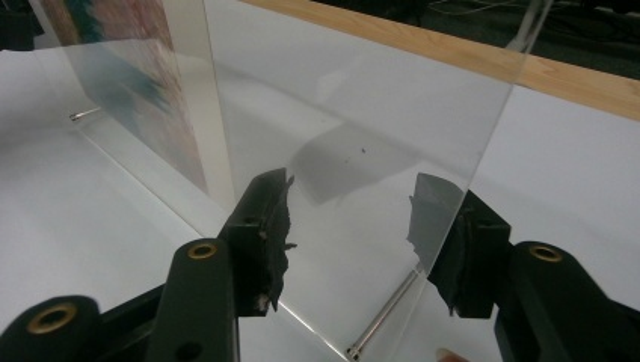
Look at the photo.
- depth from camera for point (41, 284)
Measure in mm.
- Somewhere near 205 millimeters.
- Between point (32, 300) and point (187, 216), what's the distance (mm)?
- Around 100 millimeters, point to point.
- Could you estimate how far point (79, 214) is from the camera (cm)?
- Point (79, 214) sits about 23.9 centimeters away.
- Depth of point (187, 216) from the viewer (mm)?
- I'd estimate 231 millimeters.
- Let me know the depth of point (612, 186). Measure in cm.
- Its depth is about 22.0 centimeters.
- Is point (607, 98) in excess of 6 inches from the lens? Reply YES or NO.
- YES
